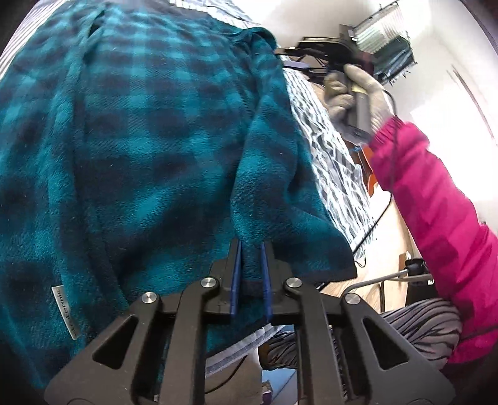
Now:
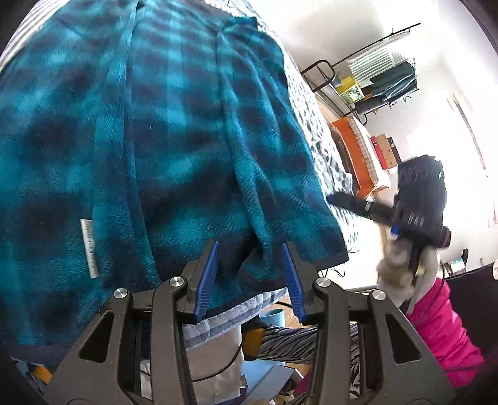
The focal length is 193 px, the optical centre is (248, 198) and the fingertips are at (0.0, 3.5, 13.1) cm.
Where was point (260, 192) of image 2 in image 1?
[247, 218]
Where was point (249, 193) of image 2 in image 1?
[231, 219]
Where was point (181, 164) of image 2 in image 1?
[148, 203]
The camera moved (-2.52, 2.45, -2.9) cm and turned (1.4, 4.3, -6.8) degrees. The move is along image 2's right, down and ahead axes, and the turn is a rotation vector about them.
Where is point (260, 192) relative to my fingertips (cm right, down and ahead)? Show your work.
Same point in image 1: (247, 218)
Lens distortion: small
Corrected for the turn = (247, 218) rotated by (-1.4, -4.3, 6.8) degrees = (230, 222)
Parallax in x = 230 - 260 = -30 px
Pixels from centre = 230 - 248 = -18 px
Depth = (focal length · move right - pixels from centre · move ahead) / parallax = (193 · (-2.52) - (-18) · (-2.9)) / (-30) = (-486.36 - 52.2) / (-30) = -538.56 / (-30) = 18.0 cm
Right of the camera = (x - centre x) · depth / focal length = (260 - 248) · 18.0 / 193 = 1.1 cm
Down from the camera = (y - centre y) · depth / focal length = (192 - 198) · 18.0 / 193 = -0.6 cm
Offset = (right, down, depth) - fingertips = (1.1, -0.6, 18.0) - (0.0, 3.5, 13.1) = (1.1, -4.1, 4.9) cm
Between the fingers? no
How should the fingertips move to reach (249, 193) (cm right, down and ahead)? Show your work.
Same point in image 1: (231, 219)
Lens distortion: small
Corrected for the turn = (231, 219) rotated by (-1.4, -4.3, 6.8) degrees = (214, 221)
Parallax in x = 214 - 249 = -35 px
Pixels from centre = 214 - 248 = -34 px
Depth = (focal length · move right - pixels from centre · move ahead) / parallax = (193 · (-2.52) - (-34) · (-2.9)) / (-35) = (-486.36 - 98.6) / (-35) = -584.96 / (-35) = 16.7 cm
Right of the camera = (x - centre x) · depth / focal length = (249 - 248) · 16.7 / 193 = 0.1 cm
Down from the camera = (y - centre y) · depth / focal length = (193 - 198) · 16.7 / 193 = -0.4 cm
Offset = (right, down, depth) - fingertips = (0.1, -0.4, 16.7) - (0.0, 3.5, 13.1) = (0.1, -3.9, 3.6) cm
Between the fingers? no
